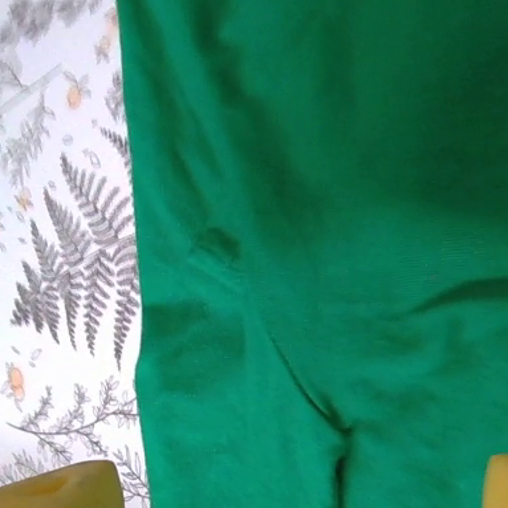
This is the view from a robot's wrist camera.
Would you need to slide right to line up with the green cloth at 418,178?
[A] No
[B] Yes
B
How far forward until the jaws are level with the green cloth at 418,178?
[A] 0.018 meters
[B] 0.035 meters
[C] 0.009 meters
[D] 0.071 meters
D
